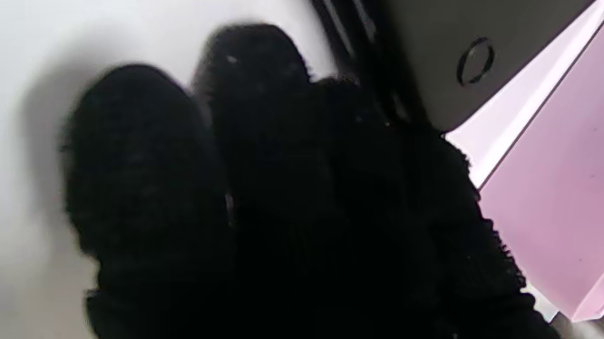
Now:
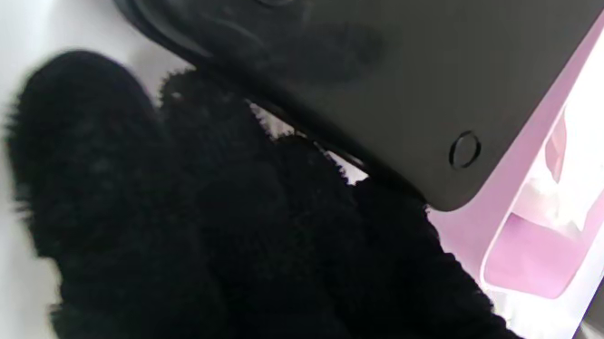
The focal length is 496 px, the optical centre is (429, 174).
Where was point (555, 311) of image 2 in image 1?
hidden
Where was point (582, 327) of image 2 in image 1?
hidden
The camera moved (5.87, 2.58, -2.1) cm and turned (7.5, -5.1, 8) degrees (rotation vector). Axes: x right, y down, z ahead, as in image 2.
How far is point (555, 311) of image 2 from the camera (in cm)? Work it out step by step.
Match in image 1: hidden, so can't triangulate
Depth by eye: about 48.6 cm
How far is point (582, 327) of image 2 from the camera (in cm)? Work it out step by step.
Match in image 1: hidden, so can't triangulate
Depth by eye: about 52.9 cm
